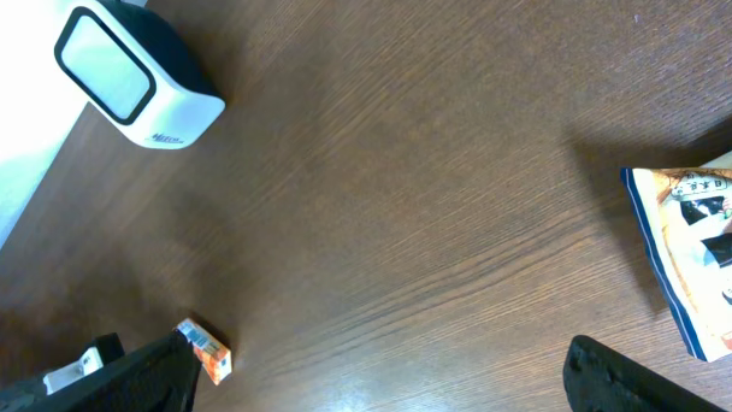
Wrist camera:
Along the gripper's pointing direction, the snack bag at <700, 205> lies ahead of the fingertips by 12.4 cm.
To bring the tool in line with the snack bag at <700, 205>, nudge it right.
